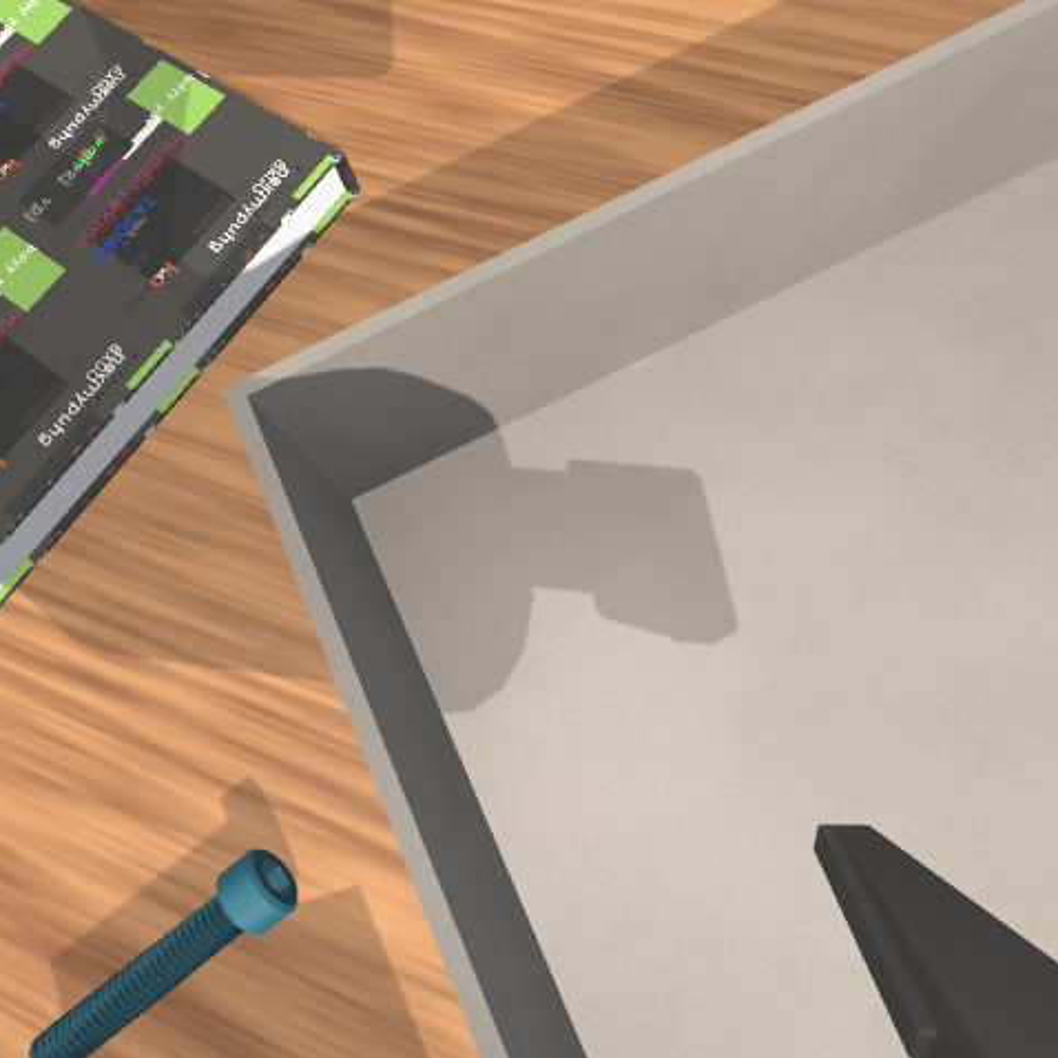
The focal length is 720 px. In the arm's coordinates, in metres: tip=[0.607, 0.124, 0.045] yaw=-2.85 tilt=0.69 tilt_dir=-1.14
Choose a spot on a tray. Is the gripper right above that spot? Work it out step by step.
Tray: pixel (866, 583)
Where the gripper would land if it went straight down: (456, 819)
Gap right in the picture ~ 0.071 m
Gap up in the picture ~ 0.039 m
Picture right, in the arm's axes = (cos(yaw), sin(yaw)) = (cos(-2.85), sin(-2.85)) = (-0.958, -0.287)
Picture up, in the arm's axes = (-sin(yaw), cos(yaw)) = (0.287, -0.958)
Move = gap right * picture right + gap up * picture up = 0.071 * (-0.958, -0.287) + 0.039 * (0.287, -0.958) = (-0.057, -0.058) m
Goal = tip + move = (0.607, 0.124) + (-0.057, -0.058) = (0.550, 0.066) m
Length of the move = sqrt((-0.057)**2 + (-0.058)**2) = 0.081 m
Lined up (within 0.02 m)? 0.081 >= 0.02, so no
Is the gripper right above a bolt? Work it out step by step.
Bolt: pixel (169, 961)
Where the gripper would land if it went straight down: (456, 819)
Gap right in the picture ~ -0.044 m
Gap up in the picture ~ -0.021 m
Picture right, in the arm's axes = (cos(yaw), sin(yaw)) = (cos(-2.85), sin(-2.85)) = (-0.958, -0.287)
Picture up, in the arm's axes = (-sin(yaw), cos(yaw)) = (0.287, -0.958)
Move = gap right * picture right + gap up * picture up = -0.044 * (-0.958, -0.287) + (-0.021) * (0.287, -0.958) = (0.036, 0.033) m
Goal = tip + move = (0.607, 0.124) + (0.036, 0.033) = (0.643, 0.157) m
Length of the move = sqrt(0.036**2 + 0.033**2) = 0.049 m
Lined up (within 0.02 m)? 0.049 >= 0.02, so no
